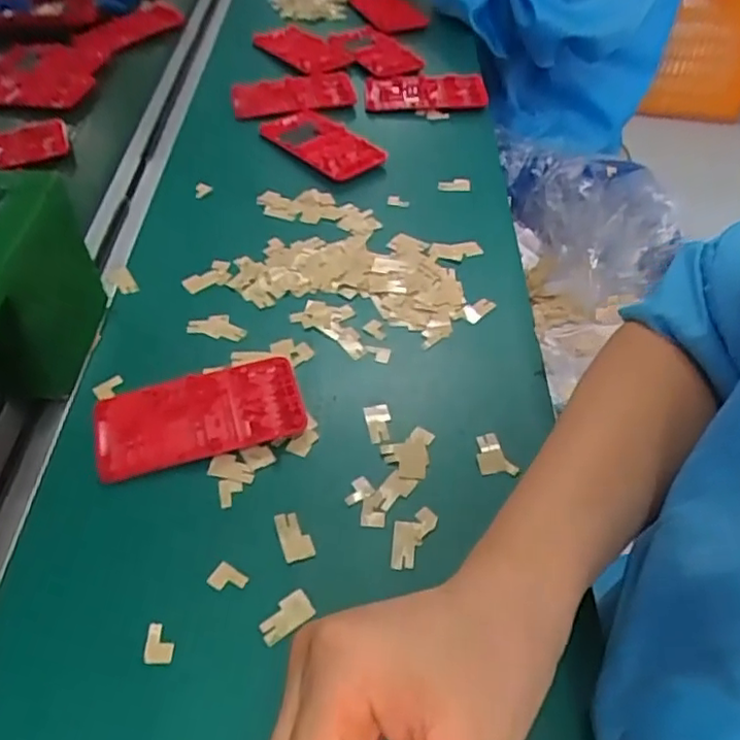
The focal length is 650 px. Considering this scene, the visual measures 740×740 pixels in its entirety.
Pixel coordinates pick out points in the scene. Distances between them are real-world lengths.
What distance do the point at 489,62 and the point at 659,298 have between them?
2.097ft

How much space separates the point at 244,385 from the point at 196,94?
0.357 meters

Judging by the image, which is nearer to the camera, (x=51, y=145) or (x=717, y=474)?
(x=717, y=474)

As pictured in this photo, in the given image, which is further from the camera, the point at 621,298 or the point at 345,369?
the point at 621,298

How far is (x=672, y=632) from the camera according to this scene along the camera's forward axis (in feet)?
0.804

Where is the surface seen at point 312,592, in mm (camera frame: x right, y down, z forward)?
(-29, 114, 336)

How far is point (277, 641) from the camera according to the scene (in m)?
0.318

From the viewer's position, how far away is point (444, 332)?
0.458 m

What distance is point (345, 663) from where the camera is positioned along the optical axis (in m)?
0.175

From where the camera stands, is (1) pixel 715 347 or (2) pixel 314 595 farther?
(2) pixel 314 595

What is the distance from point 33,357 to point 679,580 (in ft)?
1.145

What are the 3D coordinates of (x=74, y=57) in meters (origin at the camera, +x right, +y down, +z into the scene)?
(-0.333, -0.353, 0.738)

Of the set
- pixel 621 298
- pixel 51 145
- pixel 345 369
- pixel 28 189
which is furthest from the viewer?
pixel 621 298

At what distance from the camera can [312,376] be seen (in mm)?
430

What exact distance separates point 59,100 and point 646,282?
0.674 metres

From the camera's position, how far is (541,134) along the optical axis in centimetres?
89.5

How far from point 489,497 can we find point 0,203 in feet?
1.058

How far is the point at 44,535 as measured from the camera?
351 millimetres

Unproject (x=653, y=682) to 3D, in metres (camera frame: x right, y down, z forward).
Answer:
(0.106, 0.117, 0.244)

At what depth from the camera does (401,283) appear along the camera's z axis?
1.600 ft

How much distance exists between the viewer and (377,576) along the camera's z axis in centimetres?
34.3

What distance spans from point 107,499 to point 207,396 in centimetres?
8.4

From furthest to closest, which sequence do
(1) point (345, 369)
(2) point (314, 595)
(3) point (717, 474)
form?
(1) point (345, 369) → (2) point (314, 595) → (3) point (717, 474)
